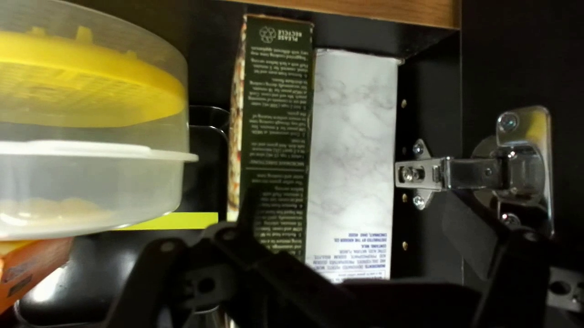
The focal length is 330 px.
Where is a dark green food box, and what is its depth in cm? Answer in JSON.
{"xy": [278, 132], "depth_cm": 16.8}
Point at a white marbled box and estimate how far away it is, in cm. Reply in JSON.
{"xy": [354, 136], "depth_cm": 20.3}
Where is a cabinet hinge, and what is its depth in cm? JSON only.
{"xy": [419, 175], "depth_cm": 17.8}
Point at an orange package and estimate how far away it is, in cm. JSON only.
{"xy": [31, 269], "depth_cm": 22.6}
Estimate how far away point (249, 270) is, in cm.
9.3
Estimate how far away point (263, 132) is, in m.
0.166
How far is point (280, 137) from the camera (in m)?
0.168
